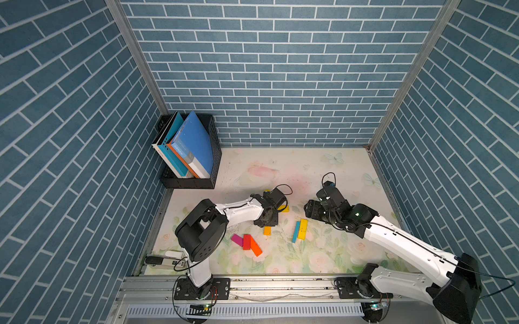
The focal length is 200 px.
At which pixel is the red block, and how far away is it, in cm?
(247, 243), 84.3 cm
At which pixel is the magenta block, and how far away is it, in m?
(235, 238), 0.872 m
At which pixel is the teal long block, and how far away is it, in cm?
(297, 228), 87.7 cm
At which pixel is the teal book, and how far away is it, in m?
(160, 144), 0.815 m
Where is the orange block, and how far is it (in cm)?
(255, 247), 85.1 cm
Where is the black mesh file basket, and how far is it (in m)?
(169, 178), 1.053 m
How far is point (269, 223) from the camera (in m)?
0.821
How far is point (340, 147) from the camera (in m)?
1.295
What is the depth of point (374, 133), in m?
1.201
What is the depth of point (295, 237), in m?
0.878
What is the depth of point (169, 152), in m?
0.853
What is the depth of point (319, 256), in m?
0.838
